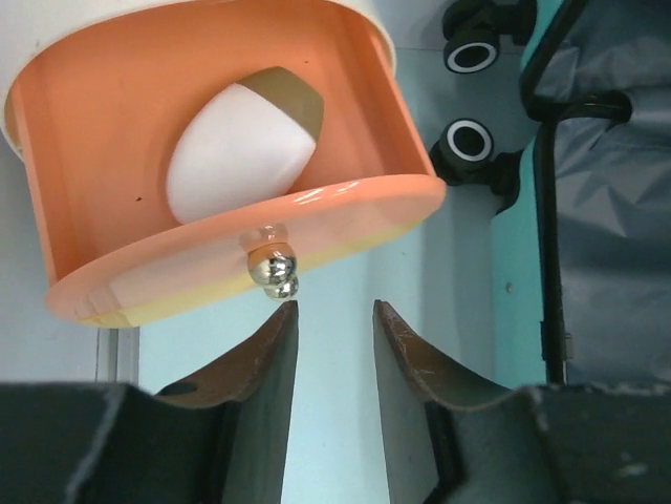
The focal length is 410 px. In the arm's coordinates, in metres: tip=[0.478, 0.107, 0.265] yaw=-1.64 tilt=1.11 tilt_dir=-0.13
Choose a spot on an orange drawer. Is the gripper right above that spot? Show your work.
Orange drawer: pixel (346, 200)
Spot straight below the gripper: (305, 333)
Error right in the picture ≈ 0.006 m
Error up in the picture ≈ 0.044 m
Picture right, in the arm's axes = (cos(yaw), sin(yaw)) = (cos(-1.64), sin(-1.64)) = (-0.069, -0.998)
Picture up, in the arm's axes = (-sin(yaw), cos(yaw)) = (0.998, -0.069)
Move = error right × picture right + error up × picture up = 0.006 × (-0.069, -0.998) + 0.044 × (0.998, -0.069) = (0.043, -0.009) m
Goal = tip + move = (0.478, 0.107) + (0.043, -0.009) = (0.521, 0.098) m
Length of the move = √(0.043² + (-0.009)²) = 0.044 m
Lined up (within 0.02 m)? 0.044 ≥ 0.02, so no
